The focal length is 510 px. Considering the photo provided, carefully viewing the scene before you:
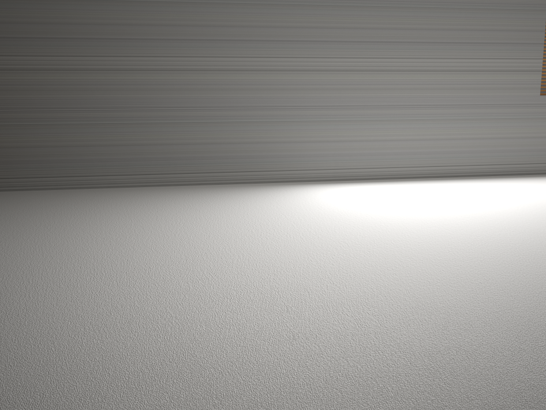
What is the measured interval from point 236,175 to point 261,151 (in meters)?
0.27

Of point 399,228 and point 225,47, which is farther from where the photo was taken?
point 225,47

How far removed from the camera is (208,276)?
2.12 m

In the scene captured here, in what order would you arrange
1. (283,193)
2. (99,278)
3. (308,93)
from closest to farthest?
1. (99,278)
2. (283,193)
3. (308,93)

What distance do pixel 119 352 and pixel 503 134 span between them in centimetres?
368

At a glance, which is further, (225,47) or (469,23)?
(469,23)

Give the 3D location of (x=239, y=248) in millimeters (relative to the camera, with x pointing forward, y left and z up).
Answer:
(2459, 161, -206)

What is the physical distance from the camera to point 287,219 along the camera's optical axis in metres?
2.95

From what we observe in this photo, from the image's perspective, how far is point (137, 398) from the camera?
1.33 metres

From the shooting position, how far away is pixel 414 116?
4.04 meters

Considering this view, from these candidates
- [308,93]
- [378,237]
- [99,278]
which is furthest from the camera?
[308,93]

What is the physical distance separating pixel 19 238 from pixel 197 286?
1170mm

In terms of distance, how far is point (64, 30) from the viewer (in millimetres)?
3489

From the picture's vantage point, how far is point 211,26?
363cm

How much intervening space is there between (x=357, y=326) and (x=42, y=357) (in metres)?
0.96

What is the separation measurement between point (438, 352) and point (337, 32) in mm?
2836

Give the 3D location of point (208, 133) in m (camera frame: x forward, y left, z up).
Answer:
(3.82, 0.49, 0.54)

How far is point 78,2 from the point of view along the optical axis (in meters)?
3.46

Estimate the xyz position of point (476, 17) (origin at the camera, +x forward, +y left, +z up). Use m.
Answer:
(3.92, -1.61, 1.48)

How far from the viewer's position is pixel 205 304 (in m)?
1.86

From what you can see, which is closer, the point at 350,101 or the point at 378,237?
the point at 378,237

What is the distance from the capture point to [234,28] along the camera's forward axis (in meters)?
3.66

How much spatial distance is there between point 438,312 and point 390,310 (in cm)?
17
